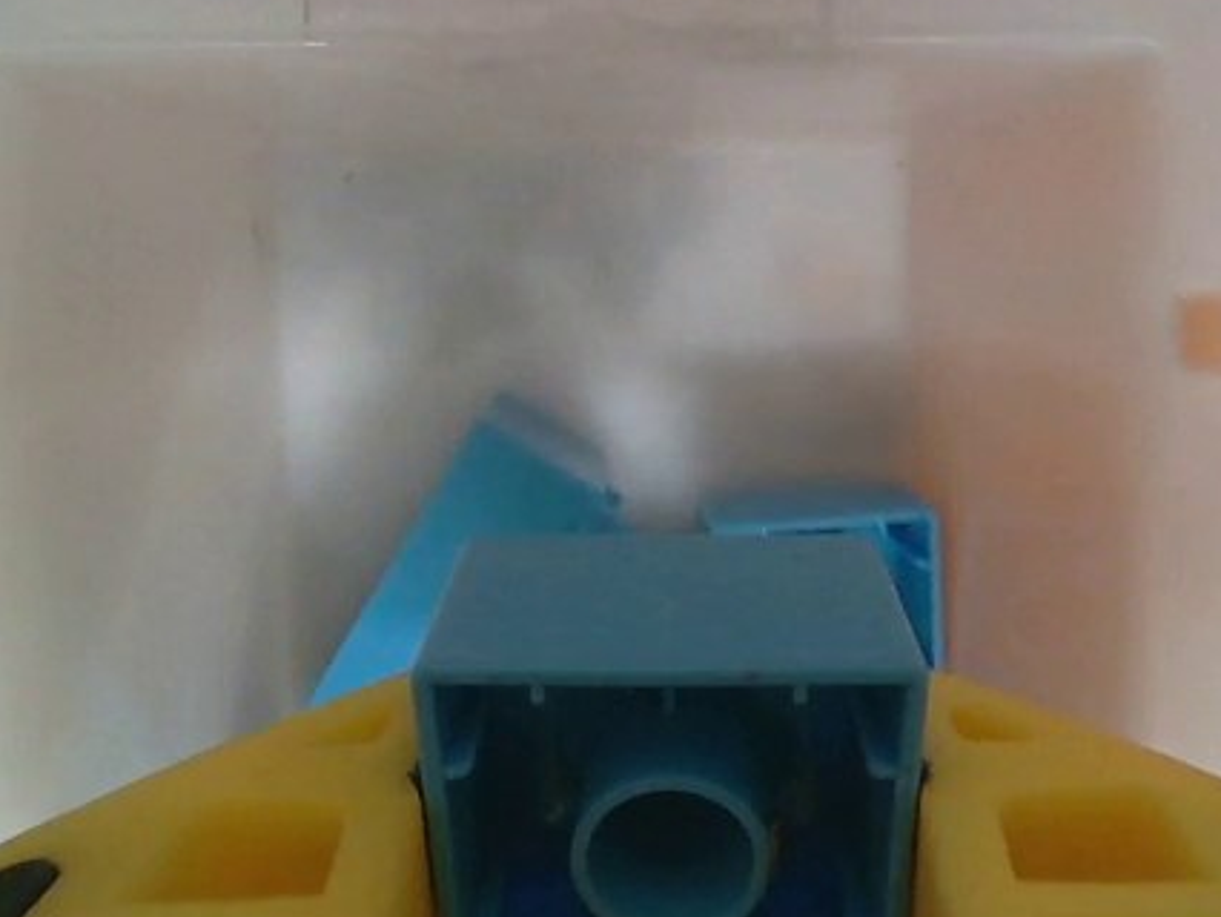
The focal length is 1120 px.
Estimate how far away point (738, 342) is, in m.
0.17
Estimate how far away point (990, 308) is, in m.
0.14
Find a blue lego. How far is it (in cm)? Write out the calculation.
Position in the image: (669, 680)
Edge pixels: (419, 762), (924, 762)
Span in the image = 924 − 419 = 505 px
Real span ≈ 3.2 cm
Depth = focal length × real span ÷ span in the image = 1120 × 3.2 ÷ 505 = 7.1 cm
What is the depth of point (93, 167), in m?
0.11
